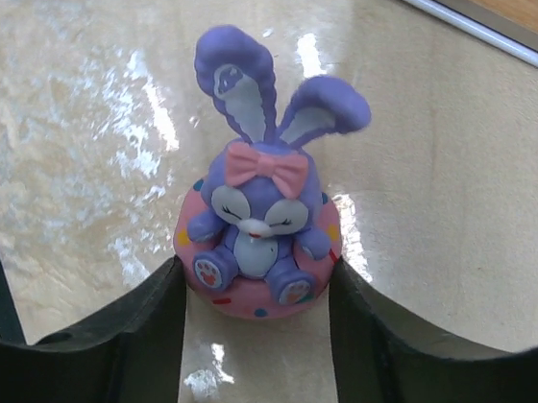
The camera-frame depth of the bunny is 105 mm.
